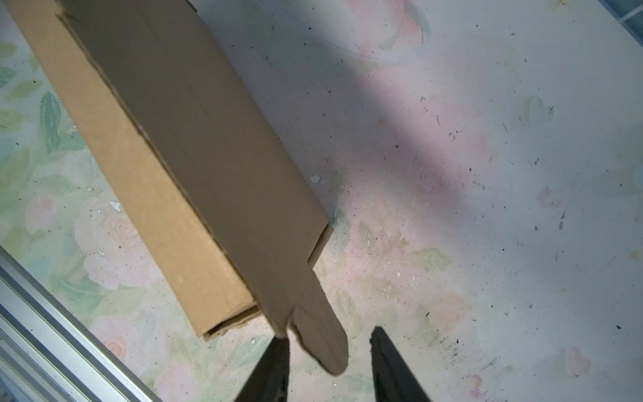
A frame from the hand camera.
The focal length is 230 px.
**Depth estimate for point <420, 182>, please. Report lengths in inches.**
11.0 inches

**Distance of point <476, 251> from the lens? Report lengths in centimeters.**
28.2 centimeters

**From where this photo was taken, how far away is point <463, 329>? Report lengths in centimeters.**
28.1 centimeters

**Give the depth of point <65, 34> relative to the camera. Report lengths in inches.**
3.3 inches

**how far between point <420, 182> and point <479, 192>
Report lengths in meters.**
0.076 meters

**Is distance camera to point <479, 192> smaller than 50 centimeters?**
Yes

